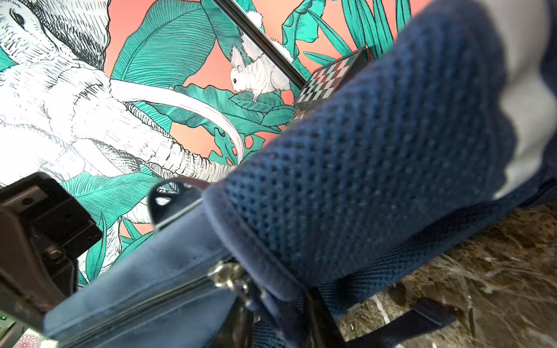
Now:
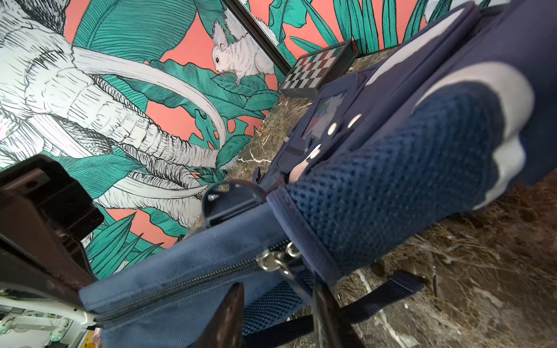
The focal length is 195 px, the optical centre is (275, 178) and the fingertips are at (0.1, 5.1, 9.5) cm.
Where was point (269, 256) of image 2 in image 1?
[224, 269]
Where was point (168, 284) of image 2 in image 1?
[117, 307]
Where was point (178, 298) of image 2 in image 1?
[135, 324]
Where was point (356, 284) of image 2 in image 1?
[372, 313]
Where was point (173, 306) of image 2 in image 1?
[130, 334]
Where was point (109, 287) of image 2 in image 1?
[63, 311]
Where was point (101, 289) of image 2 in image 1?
[57, 313]
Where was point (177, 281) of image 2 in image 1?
[125, 304]
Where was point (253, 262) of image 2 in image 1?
[206, 277]
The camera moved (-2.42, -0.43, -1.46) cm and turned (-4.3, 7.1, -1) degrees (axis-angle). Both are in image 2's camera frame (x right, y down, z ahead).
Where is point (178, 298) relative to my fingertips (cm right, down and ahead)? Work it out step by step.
In image 1: (135, 324)
Lens distortion: small
Corrected for the turn = (135, 324) rotated by (4.3, -7.1, 1) degrees = (101, 313)
Disparity in x = 101 - 178 = -77 px
Pixels from centre = 101 - 275 = -174 px
Depth = (focal length * move right - pixels from centre * move ahead) / disparity = (195 * (-2.42) - (-174) * (-1.46)) / (-77) = (-471.9 - 254.04) / (-77) = -725.94 / (-77) = 9.4 cm
Right of the camera: about -4.7 cm
Down from the camera: about 5.4 cm
From the fingertips = (right, down, depth) - fingertips = (-4.7, 5.4, 9.4) - (0.1, 5.1, 9.5) = (-4.8, 0.3, -0.1) cm
Is that point where the fingertips would close? maybe
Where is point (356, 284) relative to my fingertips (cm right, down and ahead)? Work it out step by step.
In image 1: (372, 313)
Lens distortion: small
Corrected for the turn = (372, 313) rotated by (4.3, -7.1, 1) degrees = (338, 288)
Disparity in x = 338 - 356 = -18 px
Pixels from centre = 338 - 275 = 63 px
Depth = (focal length * move right - pixels from centre * move ahead) / disparity = (195 * (-2.42) - 63 * (-1.46)) / (-18) = (-471.9 - (-91.98)) / (-18) = -379.92 / (-18) = 21.1 cm
Right of the camera: about 8.7 cm
Down from the camera: about 10.7 cm
From the fingertips = (right, down, depth) - fingertips = (8.7, 10.7, 21.1) - (0.1, 5.1, 9.5) = (8.6, 5.6, 11.6) cm
Is that point where the fingertips would close? no
